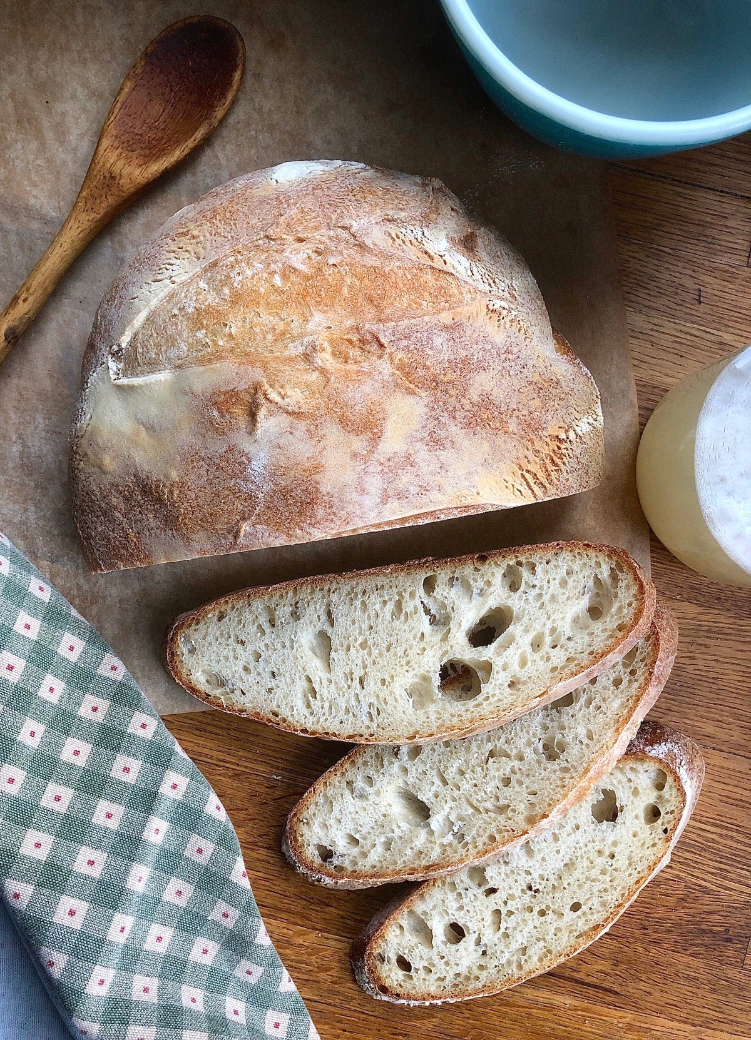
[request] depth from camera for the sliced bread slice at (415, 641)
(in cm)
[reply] 53.2
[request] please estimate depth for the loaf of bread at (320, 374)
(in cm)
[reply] 46.5
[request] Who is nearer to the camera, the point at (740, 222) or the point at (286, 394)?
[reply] point at (286, 394)
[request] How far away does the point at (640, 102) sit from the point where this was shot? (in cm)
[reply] 52.1
